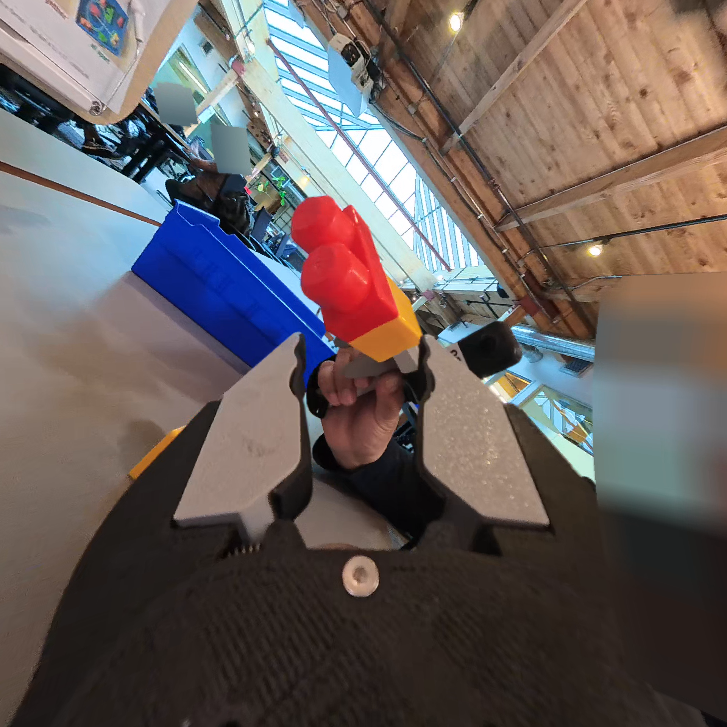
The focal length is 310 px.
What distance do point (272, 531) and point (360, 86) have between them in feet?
14.622

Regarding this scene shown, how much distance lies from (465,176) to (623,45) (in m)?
2.038

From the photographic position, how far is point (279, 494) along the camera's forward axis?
0.067 m

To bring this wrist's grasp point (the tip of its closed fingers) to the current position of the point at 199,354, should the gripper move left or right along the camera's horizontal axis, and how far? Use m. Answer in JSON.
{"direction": "left", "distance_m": 0.188}

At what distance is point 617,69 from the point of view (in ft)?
7.135

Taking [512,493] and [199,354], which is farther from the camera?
[199,354]

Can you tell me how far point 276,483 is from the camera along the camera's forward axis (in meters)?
0.068

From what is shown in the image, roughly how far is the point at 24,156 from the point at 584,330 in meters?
5.565

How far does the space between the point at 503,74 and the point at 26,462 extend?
3829 mm

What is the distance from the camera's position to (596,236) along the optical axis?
338.3 centimetres

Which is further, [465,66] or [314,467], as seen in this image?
[465,66]

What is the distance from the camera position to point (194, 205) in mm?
3357

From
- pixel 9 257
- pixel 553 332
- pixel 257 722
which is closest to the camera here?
pixel 257 722

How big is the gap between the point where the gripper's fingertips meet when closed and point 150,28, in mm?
376

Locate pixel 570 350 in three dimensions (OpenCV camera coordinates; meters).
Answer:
(2.723, -0.167, 4.021)

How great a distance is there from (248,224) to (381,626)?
8.184 ft

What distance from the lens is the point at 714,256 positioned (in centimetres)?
262.9

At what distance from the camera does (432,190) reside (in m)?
4.258

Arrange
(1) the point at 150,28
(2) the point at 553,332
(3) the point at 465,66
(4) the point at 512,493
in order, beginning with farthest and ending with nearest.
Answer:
(2) the point at 553,332, (3) the point at 465,66, (1) the point at 150,28, (4) the point at 512,493

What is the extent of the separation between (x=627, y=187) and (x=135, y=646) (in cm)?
358.2

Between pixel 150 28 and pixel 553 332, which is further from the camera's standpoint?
pixel 553 332

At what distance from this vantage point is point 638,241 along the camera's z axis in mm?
3060

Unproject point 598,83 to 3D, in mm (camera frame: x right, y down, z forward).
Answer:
(1793, -2137, 2328)

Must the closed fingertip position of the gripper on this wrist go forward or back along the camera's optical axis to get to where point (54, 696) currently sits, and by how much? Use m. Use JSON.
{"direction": "back", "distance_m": 0.112}

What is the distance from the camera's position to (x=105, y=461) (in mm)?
174

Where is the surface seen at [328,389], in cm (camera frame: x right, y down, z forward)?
(-3.1, 2.3, 27.6)

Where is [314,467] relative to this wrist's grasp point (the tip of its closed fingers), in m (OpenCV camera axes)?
(-0.059, 0.141, 0.219)
